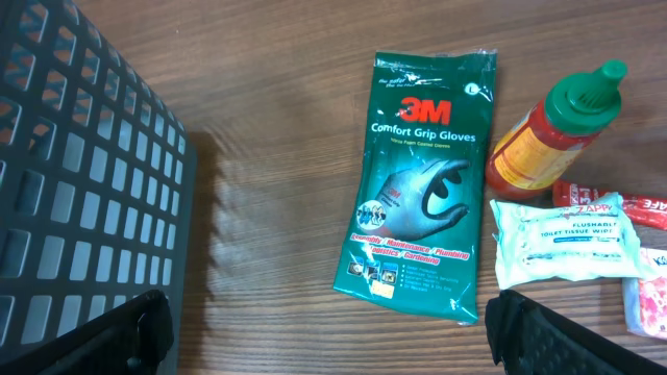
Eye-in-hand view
To line up with the gripper, the bottle should be shifted sideways, as seen in the image, to the left.
Of the white packet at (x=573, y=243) and the green ribbed lid, the object farther from the gripper's fingertips is the white packet.
Considering only the image's vertical axis, the way the bottle lies from the white packet is up.
